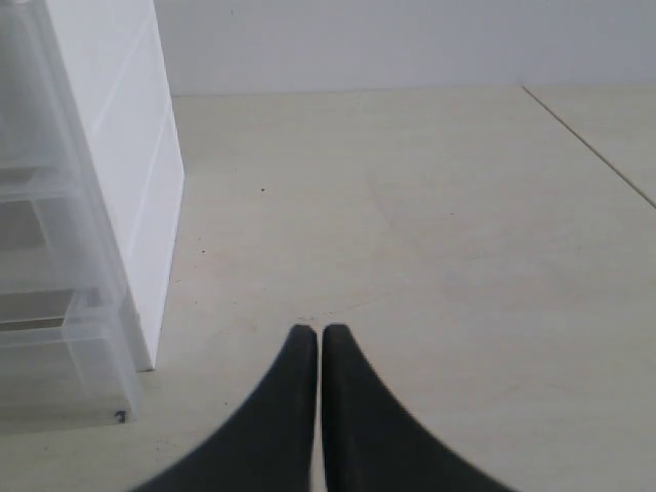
Question: From where this photo was taken, how far away is point x=578, y=399? Measure in centimeters. Roughly is fine.
Answer: Around 31 centimetres

Question: Where along the depth axis is point x=385, y=82, counting from the camera? Measure in centimeters. Roughly is fine.
Answer: Around 68 centimetres

Question: Camera-to-point x=470, y=195 range? Measure in centimeters. Roughly is fine.
Answer: Around 49 centimetres

Question: Length of the straight line joining point x=165, y=404 and point x=331, y=321? Measure in centimeters. Roughly is fine.
Answer: Around 12 centimetres

Question: Which is closer to the camera if you compare point x=256, y=252 and point x=92, y=30?
Answer: Point x=92, y=30

Question: Tell me the distance from the camera to point x=331, y=321. Measure in centimeters. Roughly is fine.
Answer: Around 35 centimetres

